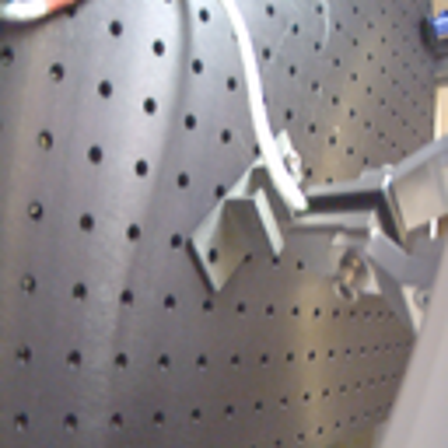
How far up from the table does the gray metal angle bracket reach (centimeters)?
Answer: 3.0 centimetres
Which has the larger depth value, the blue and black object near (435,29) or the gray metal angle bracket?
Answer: the blue and black object
